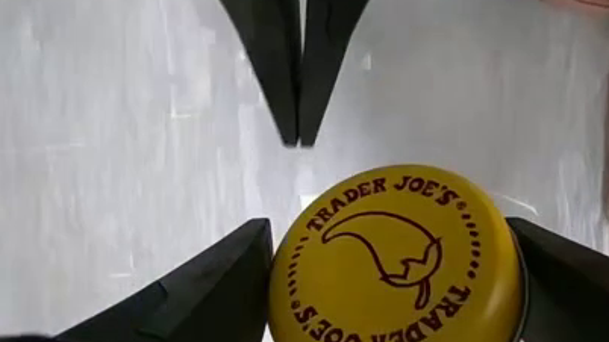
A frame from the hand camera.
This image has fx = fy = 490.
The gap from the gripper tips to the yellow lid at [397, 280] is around 1 inch.
